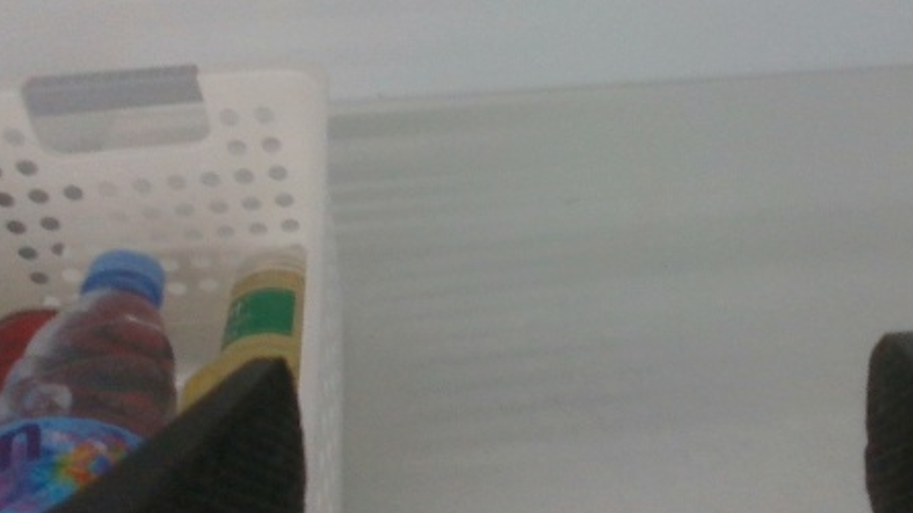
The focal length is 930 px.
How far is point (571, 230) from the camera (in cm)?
55.9
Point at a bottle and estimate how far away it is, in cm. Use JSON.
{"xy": [87, 397], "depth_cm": 32.6}
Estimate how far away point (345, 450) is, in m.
0.439
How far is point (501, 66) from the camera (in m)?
0.651
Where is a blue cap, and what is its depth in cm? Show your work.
Pixel: (124, 269)
Endpoints: (88, 269), (163, 282)
Apparent size = sqrt((163 - 88)**2 + (282 - 269)**2) = 76 px
True size ~ 3.1 cm
Distance from the camera = focal length * true size / apparent size = 930 * 3.1 / 76 = 37.9 cm
